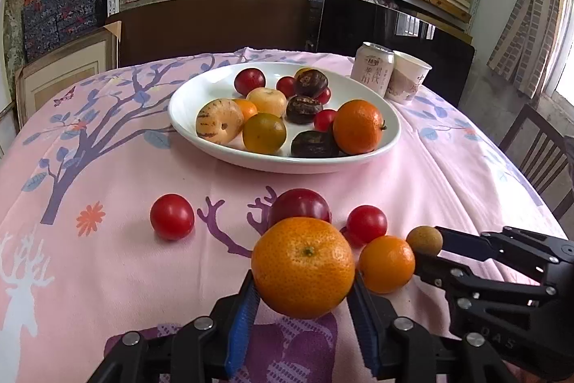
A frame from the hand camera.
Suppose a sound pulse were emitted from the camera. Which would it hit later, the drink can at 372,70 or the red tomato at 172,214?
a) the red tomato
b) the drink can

b

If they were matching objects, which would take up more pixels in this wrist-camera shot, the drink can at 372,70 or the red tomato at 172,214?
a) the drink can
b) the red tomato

b

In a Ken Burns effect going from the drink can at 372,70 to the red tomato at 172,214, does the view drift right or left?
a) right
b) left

b

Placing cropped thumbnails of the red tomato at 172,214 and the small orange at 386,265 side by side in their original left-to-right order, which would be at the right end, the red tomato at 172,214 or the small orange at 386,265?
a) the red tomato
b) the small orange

b

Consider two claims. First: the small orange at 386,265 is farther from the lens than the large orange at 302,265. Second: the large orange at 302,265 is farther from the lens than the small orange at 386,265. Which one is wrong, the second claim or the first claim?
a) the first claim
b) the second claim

b

